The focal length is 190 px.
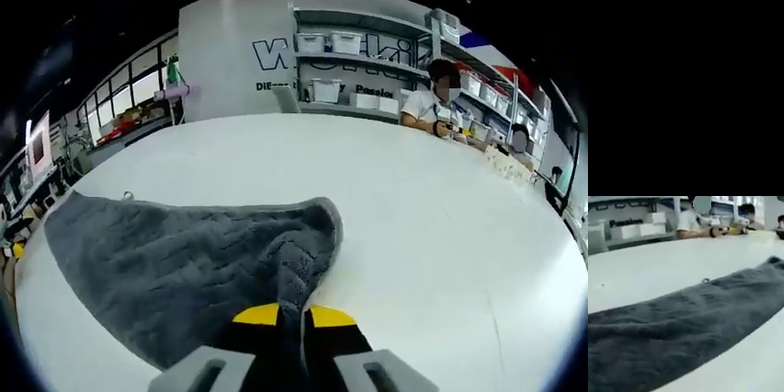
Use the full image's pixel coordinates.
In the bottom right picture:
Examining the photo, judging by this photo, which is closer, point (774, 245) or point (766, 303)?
point (766, 303)

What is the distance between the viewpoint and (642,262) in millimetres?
680

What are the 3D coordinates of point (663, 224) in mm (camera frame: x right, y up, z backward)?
(-280, 969, -2539)

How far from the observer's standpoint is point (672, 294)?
1.188 feet

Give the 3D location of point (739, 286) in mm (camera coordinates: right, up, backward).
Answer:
(116, 17, -398)

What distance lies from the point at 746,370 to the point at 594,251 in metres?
1.492

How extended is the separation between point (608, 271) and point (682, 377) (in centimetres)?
51.3

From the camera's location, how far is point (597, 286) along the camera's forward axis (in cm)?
45.8

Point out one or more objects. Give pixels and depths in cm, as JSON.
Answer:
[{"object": "dark grey towel", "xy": [664, 335], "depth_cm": 24.0}]

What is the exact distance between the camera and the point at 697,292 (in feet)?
1.227

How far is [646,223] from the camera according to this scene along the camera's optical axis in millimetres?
2337

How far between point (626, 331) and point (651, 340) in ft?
0.118

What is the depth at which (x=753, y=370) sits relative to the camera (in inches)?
7.91

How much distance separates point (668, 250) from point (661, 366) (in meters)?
0.785

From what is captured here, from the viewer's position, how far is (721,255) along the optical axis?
30.29 inches

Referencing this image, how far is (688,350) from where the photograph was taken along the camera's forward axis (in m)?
0.218

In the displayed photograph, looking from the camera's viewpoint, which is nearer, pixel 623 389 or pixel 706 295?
pixel 623 389
